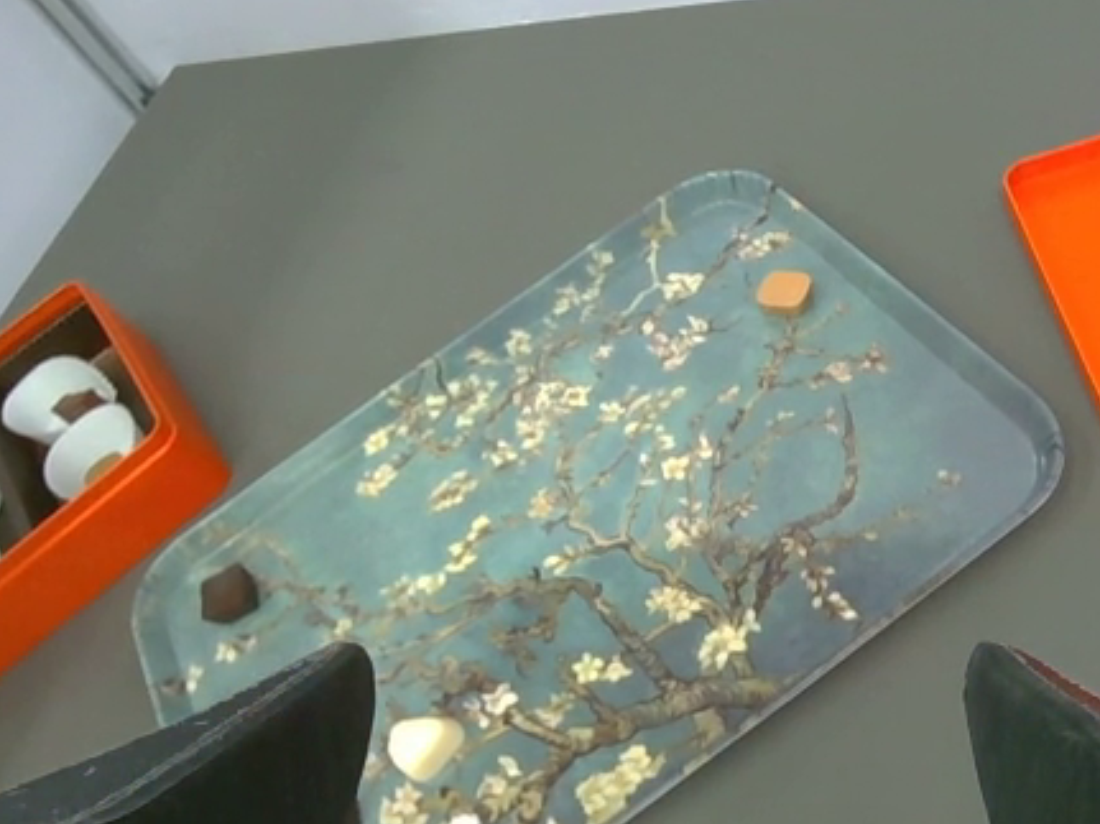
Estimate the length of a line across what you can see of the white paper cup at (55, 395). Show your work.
Real span ≈ 6.8 cm
Endpoints: (8, 427), (95, 369)
Span in the image = √((95 - 8)² + (427 - 369)²) = 105 px
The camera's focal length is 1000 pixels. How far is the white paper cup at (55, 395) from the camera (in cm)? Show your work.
Depth = focal length × real span / span in the image = 1000 × 6.8 / 105 = 64.8 cm
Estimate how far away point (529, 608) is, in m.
0.502
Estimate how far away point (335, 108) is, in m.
0.802
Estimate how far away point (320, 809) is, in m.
0.127
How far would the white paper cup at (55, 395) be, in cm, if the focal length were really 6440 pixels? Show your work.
Depth = focal length × real span / span in the image = 6440 × 6.8 / 105 = 417.1 cm
